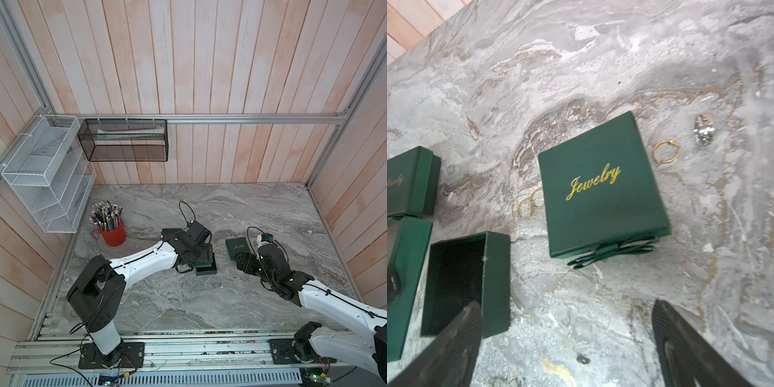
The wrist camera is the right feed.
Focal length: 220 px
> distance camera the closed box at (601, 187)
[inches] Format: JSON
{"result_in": 6.2}
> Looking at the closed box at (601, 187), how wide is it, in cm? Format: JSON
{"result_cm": 8.5}
